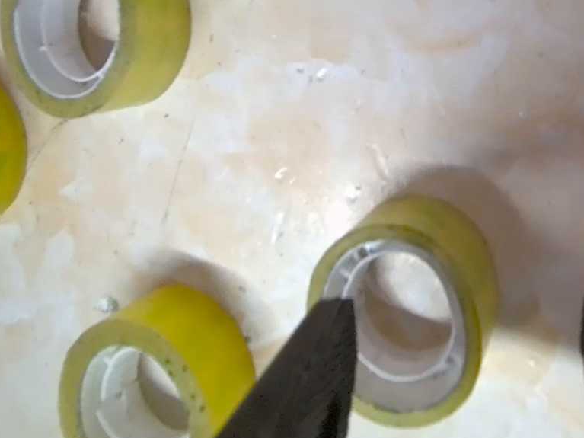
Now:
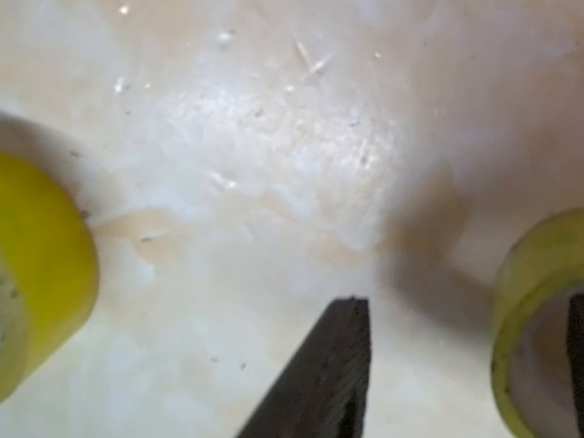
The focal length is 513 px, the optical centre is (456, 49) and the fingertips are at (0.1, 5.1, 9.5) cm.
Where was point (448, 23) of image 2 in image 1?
[526, 174]
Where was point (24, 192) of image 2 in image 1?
[207, 321]
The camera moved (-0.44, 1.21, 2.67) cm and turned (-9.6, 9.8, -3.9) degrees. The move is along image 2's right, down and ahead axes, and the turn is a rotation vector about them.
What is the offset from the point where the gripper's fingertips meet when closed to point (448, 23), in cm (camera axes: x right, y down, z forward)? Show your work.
In image 1: (526, 174)
Lens distortion: small, but non-square pixels can throw off triangulation
Depth ≈ 10.0 cm
Right of the camera = (x − centre x) × depth ÷ focal length = (448 − 456) × 10.0 ÷ 513 = -0.2 cm
Down from the camera = (y − centre y) × depth ÷ focal length = (23 − 49) × 10.0 ÷ 513 = -0.5 cm
Offset = (right, down, depth) − fingertips = (-0.2, -0.5, 10.0) − (0.1, 5.1, 9.5) = (-0.3, -5.6, 0.5) cm
Would the fingertips close on that exact spot? no
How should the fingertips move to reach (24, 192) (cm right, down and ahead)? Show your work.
In image 1: (207, 321)
Lens distortion: small
With the camera's turn undone = (207, 321) rotated by (9.6, -9.8, 3.9) degrees = (95, 220)
Parallax in x = 95 − 24 = 71 px
Pixels from centre = 95 − 456 = -361 px
Depth = (focal length × move right − pixels from centre × move ahead) ÷ parallax = (513 × (-0.44) − (-361) × 2.67) ÷ 71 = (-225.72 − (-963.87)) ÷ 71 = 738.15 ÷ 71 = 10.4 cm
Right of the camera ≈ -8.8 cm
Down from the camera ≈ 2.7 cm
Offset = (right, down, depth) − fingertips = (-8.8, 2.7, 10.4) − (0.1, 5.1, 9.5) = (-8.9, -2.4, 0.9) cm
Would the fingertips close on that exact spot? no
